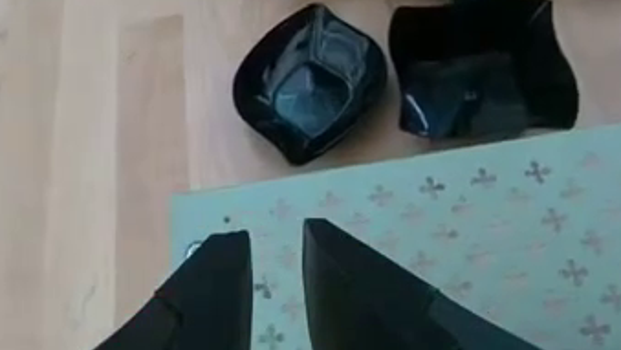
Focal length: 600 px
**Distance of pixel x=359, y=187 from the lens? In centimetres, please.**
20.1 cm

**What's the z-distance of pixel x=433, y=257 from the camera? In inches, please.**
7.5 in

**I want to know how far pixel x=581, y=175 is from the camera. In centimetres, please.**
19.6 cm

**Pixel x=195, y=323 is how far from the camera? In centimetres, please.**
6.7 cm

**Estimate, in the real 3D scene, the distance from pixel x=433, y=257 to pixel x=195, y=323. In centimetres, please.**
13.2 cm

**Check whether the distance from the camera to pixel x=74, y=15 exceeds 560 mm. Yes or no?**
no

